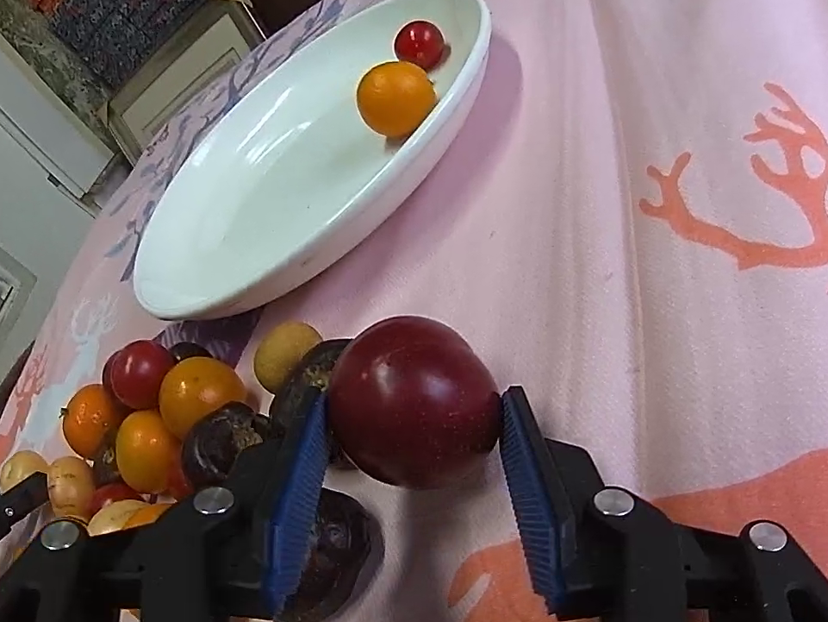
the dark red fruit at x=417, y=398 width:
1.5 inches.
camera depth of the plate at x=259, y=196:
12.7 inches.
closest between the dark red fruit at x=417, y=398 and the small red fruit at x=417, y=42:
The dark red fruit.
